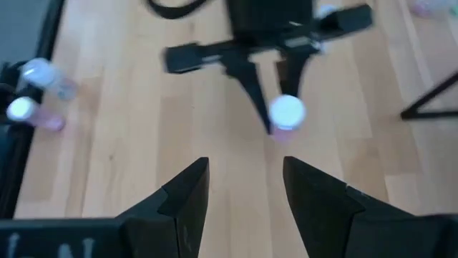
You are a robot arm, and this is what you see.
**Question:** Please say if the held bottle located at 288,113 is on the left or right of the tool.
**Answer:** right

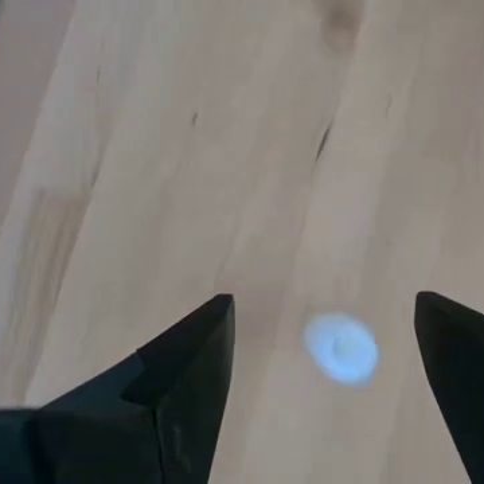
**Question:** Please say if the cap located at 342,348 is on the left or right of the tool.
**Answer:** right

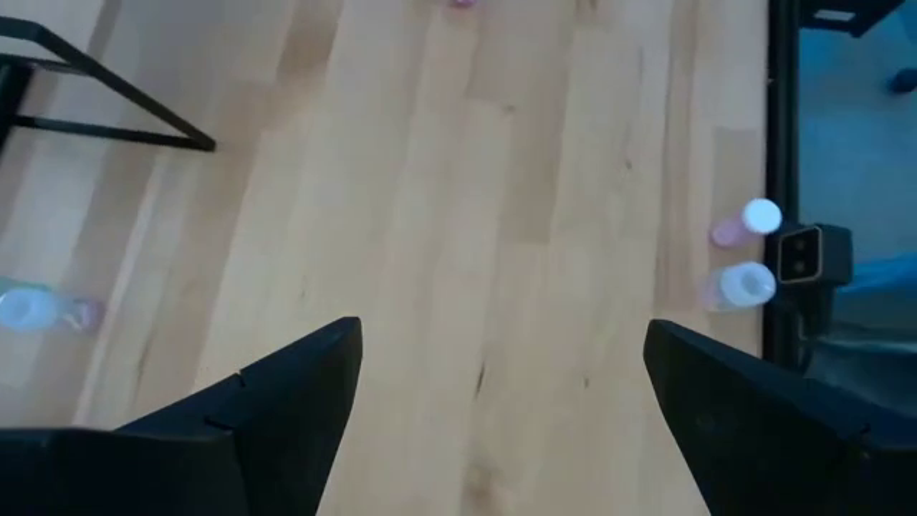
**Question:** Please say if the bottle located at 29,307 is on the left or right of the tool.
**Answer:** left

